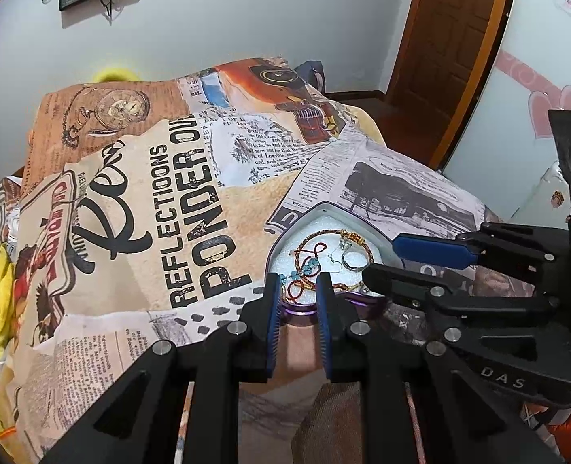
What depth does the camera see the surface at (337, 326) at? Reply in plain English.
From the lens, the surface at (337, 326) is about 8.3 centimeters away.

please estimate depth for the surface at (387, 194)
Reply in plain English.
From the lens, the surface at (387, 194) is about 26.2 centimeters away.

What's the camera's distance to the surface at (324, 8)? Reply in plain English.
The camera sees the surface at (324, 8) at a depth of 106.7 centimeters.

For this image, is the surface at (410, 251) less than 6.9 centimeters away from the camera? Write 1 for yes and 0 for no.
0

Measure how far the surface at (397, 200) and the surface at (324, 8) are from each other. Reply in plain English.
The real-world distance between the surface at (397, 200) and the surface at (324, 8) is approximately 157.9 centimeters.

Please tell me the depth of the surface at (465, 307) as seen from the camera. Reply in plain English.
The camera is separated from the surface at (465, 307) by 8.0 centimeters.

